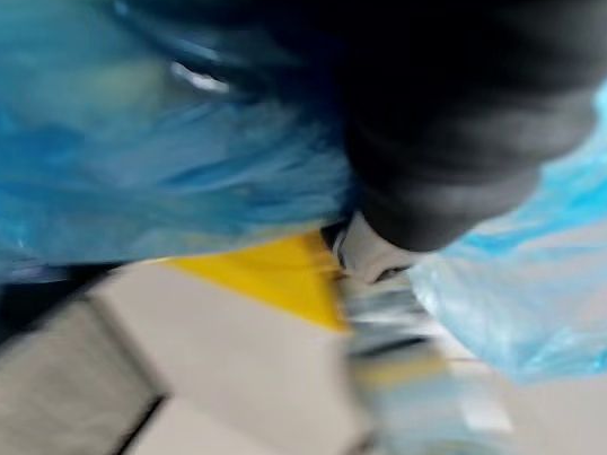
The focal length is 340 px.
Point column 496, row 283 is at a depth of 0.13 meters.
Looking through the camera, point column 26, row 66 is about 0.08 meters away.
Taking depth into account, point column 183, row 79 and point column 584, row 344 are 0.16 meters apart.
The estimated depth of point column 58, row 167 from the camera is 0.09 meters.
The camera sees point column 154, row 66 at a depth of 0.08 meters.
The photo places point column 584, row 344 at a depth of 0.12 meters.
